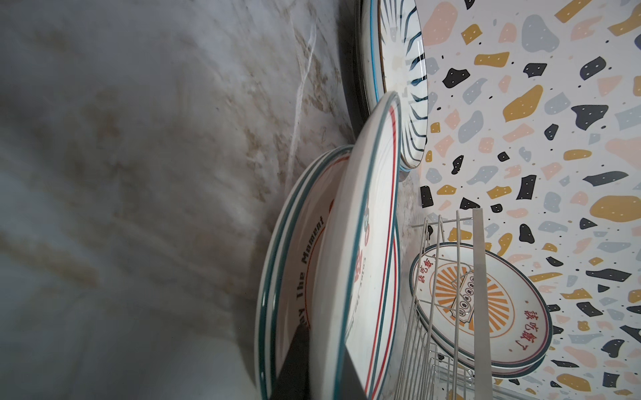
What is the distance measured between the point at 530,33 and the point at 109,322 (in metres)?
0.60

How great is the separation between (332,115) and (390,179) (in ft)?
0.26

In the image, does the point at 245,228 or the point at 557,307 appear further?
the point at 557,307

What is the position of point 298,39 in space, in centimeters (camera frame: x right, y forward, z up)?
(-1.3, 15.9, 11.4)

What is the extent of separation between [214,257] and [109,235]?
39mm

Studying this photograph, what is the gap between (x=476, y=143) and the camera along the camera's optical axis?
47.8cm

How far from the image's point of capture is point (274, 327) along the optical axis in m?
0.10

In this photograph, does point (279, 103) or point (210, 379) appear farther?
point (279, 103)

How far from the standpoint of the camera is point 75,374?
0.221 feet

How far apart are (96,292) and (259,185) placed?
0.08m

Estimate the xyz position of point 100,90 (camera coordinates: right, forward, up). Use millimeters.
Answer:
(-70, 73, 37)

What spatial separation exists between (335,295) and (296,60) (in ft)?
0.50

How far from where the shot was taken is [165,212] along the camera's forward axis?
88mm

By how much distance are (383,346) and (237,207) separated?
0.569 ft

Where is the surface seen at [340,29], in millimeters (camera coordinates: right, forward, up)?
(22, 208, 157)

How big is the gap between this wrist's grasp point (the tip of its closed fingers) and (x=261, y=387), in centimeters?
2.9

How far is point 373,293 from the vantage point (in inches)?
6.76

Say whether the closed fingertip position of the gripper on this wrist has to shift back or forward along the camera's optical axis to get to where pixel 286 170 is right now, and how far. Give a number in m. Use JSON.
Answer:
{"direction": "forward", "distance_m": 0.052}

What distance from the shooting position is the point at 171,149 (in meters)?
0.09

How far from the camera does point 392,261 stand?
0.664 feet

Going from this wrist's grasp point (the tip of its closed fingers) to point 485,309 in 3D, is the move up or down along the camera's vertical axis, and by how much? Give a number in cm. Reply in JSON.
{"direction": "down", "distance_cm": 5.7}

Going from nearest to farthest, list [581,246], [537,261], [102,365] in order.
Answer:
[102,365], [581,246], [537,261]

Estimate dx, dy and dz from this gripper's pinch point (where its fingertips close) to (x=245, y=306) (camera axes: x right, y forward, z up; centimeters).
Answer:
(-3.7, 2.4, 0.4)

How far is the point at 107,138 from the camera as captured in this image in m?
0.07

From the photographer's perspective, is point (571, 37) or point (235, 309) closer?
point (235, 309)

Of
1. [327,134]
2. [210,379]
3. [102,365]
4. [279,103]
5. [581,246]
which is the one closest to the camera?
[102,365]

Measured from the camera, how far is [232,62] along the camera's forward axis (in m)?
0.11
